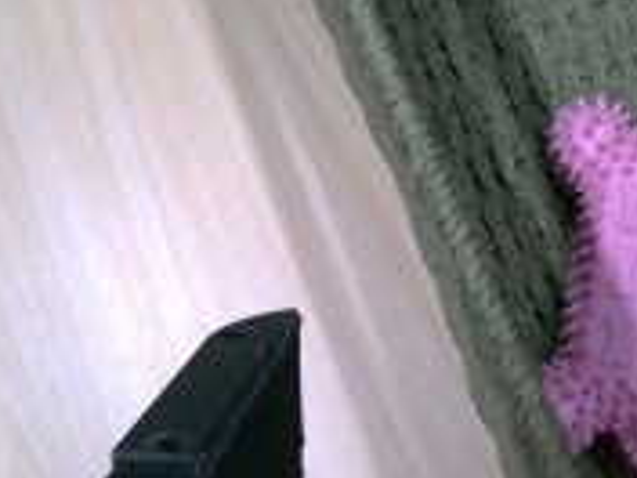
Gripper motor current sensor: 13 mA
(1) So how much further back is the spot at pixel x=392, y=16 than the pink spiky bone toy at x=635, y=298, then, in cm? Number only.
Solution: 7.7
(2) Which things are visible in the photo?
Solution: A pink bone-shaped toy with spikes, a green woven textile, a light wood-grain surface and a black gripper part are visible.
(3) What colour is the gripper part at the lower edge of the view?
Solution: Black
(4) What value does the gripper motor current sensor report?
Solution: 13 mA
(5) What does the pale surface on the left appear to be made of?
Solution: It appears to be made of wood or a wood-effect laminate.
